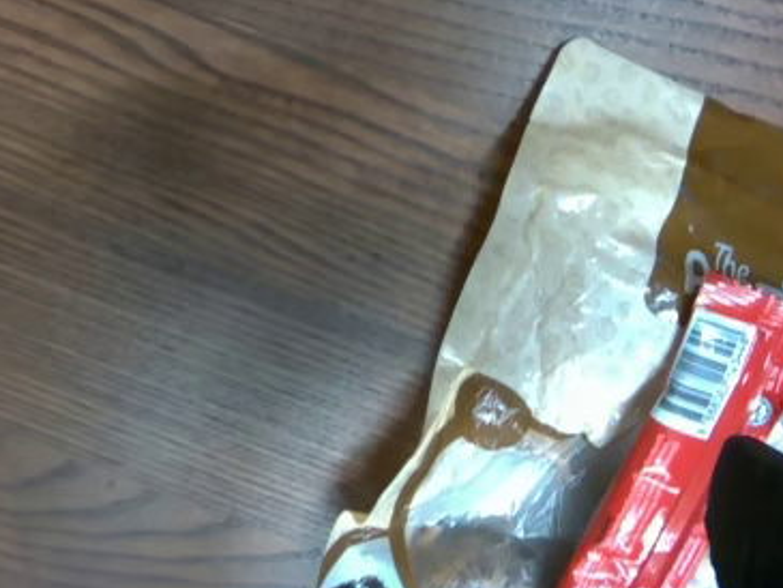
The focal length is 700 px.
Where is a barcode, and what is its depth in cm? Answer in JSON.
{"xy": [715, 348], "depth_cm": 17.8}
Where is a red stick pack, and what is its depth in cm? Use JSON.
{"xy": [758, 337], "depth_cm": 17.6}
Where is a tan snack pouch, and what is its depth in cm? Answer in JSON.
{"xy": [661, 192], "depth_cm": 19.4}
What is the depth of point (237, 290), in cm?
22.6
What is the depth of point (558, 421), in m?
0.202
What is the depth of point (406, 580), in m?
0.224
